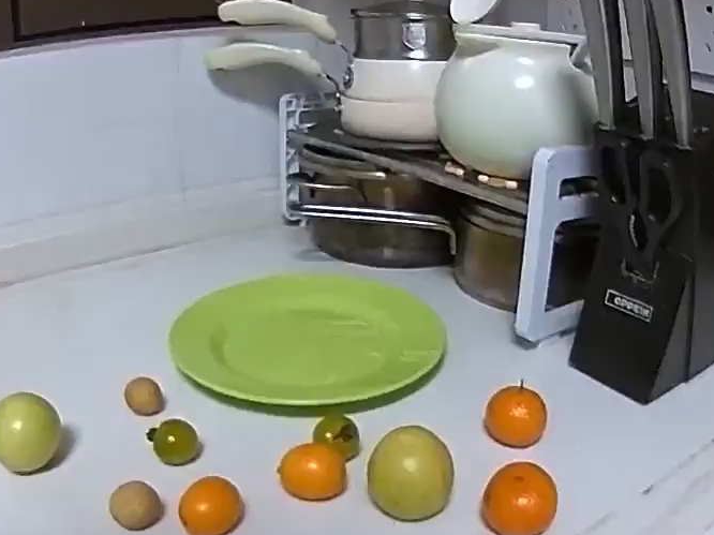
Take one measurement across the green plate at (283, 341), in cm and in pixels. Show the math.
Physical size ~ 21.9 cm
Opposite edges: (169, 340), (445, 340)
Apparent size = 445 - 169 = 276 px
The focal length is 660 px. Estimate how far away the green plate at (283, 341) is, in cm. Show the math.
Distance = focal length * physical size / apparent size = 660 * 21.9 / 276 = 52.4 cm
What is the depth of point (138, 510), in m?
0.350
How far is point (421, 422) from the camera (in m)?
0.453
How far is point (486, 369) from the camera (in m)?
0.518
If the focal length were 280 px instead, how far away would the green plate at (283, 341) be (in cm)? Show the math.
Distance = focal length * physical size / apparent size = 280 * 21.9 / 276 = 22.2 cm
